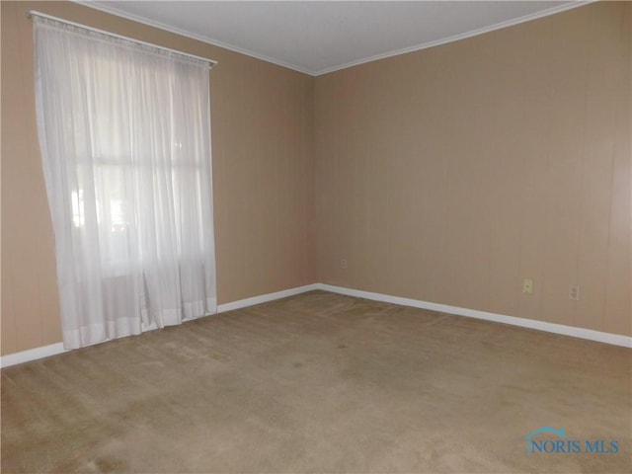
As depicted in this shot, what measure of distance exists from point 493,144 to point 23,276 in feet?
13.6

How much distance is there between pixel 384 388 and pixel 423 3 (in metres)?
2.97

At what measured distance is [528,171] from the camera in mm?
3842

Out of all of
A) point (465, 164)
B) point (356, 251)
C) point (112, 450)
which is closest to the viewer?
point (112, 450)

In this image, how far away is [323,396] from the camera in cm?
263

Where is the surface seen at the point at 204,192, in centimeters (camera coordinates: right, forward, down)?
(-111, 421, -45)

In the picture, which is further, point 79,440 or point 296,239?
point 296,239

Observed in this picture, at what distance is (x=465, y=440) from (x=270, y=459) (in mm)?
981

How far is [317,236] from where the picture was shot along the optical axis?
18.4ft

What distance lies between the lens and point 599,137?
3.46 meters

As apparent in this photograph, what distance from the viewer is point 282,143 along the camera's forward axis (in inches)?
201

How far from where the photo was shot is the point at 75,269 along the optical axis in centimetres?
333

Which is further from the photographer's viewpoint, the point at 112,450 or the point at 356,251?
the point at 356,251

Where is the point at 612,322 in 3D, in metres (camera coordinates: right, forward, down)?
(2.46, 3.50, 0.71)

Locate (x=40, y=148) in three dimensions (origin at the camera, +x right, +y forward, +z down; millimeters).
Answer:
(-2058, 3164, -661)

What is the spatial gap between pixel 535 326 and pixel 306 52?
3.60 m

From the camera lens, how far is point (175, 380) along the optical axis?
9.43ft

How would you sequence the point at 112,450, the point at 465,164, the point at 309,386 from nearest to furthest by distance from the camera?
the point at 112,450, the point at 309,386, the point at 465,164

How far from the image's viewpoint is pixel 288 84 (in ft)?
16.8

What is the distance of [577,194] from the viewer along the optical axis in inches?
142

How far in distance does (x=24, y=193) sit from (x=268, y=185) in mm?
2431

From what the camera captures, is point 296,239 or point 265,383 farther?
point 296,239

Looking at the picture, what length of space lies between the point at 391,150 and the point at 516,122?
1.34 meters
